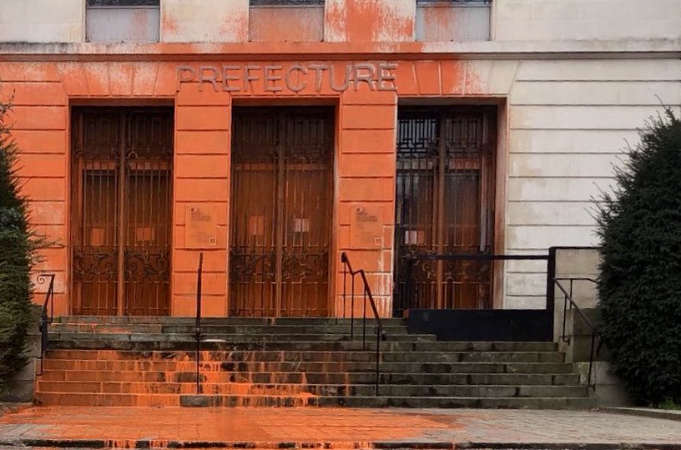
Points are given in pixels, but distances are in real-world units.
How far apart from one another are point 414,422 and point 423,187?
691 centimetres

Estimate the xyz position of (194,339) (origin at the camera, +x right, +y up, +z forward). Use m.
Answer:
(-2.15, -1.69, 12.77)

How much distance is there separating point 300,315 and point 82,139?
523cm

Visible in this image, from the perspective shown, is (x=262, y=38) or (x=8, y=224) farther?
(x=262, y=38)

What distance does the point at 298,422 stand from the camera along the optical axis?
9845 mm

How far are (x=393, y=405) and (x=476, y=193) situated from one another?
582 cm

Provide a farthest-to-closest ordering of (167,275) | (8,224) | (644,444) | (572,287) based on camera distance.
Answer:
1. (167,275)
2. (572,287)
3. (8,224)
4. (644,444)

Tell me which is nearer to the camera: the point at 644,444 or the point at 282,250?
the point at 644,444

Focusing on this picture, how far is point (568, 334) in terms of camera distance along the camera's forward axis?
42.6ft

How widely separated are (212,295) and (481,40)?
6.62m

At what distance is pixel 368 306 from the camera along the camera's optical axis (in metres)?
15.3

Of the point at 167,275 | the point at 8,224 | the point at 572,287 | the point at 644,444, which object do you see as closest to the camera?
the point at 644,444

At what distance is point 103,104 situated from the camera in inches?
615

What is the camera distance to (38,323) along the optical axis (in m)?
11.5

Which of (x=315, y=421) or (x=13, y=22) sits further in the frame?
(x=13, y=22)

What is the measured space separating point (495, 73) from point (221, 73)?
4.87 m

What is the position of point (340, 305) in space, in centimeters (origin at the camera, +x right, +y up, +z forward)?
(0, -140, 1535)

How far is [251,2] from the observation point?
51.0 ft

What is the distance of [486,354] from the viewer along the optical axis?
12.9 meters

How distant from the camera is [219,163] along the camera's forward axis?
50.3 feet

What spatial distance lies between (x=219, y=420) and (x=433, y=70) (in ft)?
26.2

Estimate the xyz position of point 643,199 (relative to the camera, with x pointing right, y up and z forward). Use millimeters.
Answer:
(4108, 349, 12090)

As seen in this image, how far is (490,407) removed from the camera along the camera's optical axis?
466 inches
